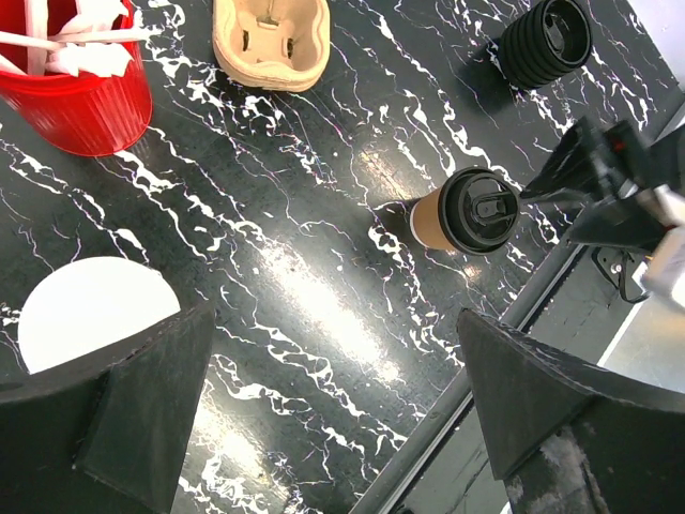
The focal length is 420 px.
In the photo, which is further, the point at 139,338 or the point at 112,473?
the point at 139,338

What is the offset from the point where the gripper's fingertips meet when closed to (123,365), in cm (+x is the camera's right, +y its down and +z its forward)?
(-4.4, 0.3, -6.3)

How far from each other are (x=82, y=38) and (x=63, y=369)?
0.26m

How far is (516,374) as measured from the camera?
4.04 inches

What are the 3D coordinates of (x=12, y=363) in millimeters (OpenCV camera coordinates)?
(-285, 88, 354)

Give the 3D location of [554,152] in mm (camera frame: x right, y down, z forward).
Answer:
(174, -89, 342)

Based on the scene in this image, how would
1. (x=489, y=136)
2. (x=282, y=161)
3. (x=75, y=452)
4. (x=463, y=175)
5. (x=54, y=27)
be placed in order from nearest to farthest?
(x=75, y=452) → (x=54, y=27) → (x=463, y=175) → (x=282, y=161) → (x=489, y=136)

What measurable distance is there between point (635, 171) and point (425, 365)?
0.30 metres

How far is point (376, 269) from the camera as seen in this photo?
474 mm

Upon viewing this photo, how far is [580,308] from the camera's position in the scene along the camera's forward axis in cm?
57.2

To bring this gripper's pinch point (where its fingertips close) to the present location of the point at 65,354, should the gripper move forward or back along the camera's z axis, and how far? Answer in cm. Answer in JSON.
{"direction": "forward", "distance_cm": 9.8}

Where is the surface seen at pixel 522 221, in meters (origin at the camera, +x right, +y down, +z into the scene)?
(0.236, -0.053, 0.549)

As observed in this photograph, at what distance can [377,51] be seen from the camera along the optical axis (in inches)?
19.19

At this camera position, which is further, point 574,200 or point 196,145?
point 196,145

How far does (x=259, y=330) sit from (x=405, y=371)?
0.17m

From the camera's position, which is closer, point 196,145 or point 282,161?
point 196,145

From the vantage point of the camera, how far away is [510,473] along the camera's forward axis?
0.11 metres

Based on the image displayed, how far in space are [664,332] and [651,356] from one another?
0.147ft

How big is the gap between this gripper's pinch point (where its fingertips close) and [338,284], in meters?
0.31

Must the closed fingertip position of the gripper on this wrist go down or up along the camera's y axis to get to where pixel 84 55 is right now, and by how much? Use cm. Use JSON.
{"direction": "up", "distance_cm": 12.4}

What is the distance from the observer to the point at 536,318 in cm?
54.9

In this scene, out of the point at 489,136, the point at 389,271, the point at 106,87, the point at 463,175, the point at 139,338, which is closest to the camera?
the point at 139,338

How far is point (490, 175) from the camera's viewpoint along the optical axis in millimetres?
405

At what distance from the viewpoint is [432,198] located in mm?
433

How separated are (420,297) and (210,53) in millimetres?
348

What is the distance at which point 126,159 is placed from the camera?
0.39 m

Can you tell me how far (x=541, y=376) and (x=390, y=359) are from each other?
0.40 metres
